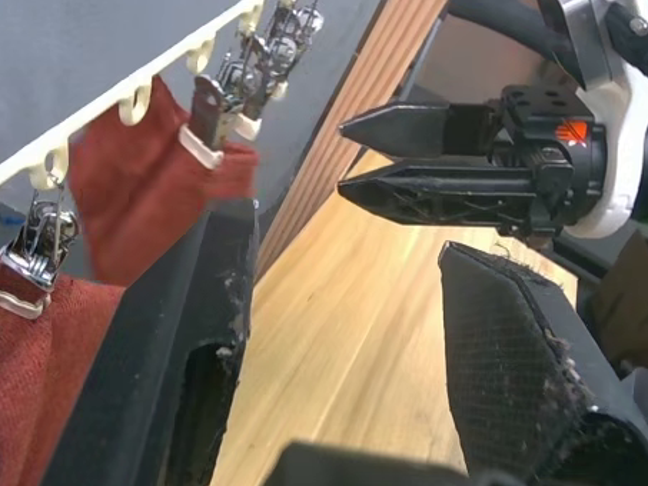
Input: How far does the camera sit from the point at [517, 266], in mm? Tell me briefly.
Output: The point at [517, 266] is at a depth of 87 millimetres.
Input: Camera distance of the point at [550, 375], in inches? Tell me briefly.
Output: In camera coordinates, the point at [550, 375] has a depth of 2.7 inches.
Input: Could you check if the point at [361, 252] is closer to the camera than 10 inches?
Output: nope
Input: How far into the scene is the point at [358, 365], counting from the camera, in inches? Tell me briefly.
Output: The depth of the point at [358, 365] is 18.3 inches.
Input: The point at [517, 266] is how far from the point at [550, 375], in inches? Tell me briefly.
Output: Going straight from the point at [550, 375] to the point at [517, 266] covers 0.9 inches.
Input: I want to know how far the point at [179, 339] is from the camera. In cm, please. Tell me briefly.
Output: Relative to the camera, the point at [179, 339] sits at a depth of 6.5 centimetres.
